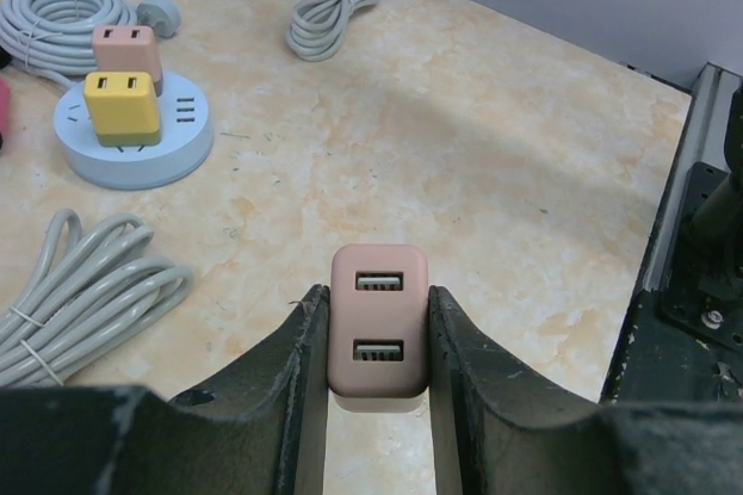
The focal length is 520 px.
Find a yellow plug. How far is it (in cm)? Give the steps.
Pixel: (121, 98)
Edges: (122, 72), (122, 146)
Size in pixels = 146 − 72 = 74 px
Actual size ≈ 5.0 cm
Depth = focal length × actual size / size in pixels = 520 × 5.0 / 74 = 35.1 cm
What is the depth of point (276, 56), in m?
0.502
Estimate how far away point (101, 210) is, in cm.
35.8
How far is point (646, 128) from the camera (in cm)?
52.1
